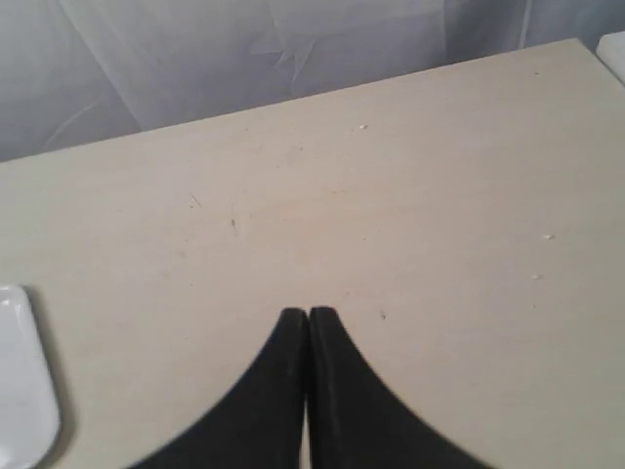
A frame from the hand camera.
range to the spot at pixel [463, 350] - 37.8 cm
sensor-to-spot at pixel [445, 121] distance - 53.7 cm
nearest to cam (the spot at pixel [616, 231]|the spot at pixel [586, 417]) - The spot at pixel [586, 417]
